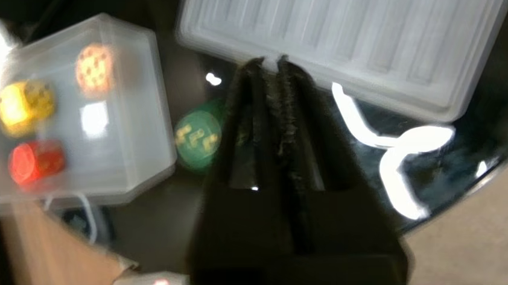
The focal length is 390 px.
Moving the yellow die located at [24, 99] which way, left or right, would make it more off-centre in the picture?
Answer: left
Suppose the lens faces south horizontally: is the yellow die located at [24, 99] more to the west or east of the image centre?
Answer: east
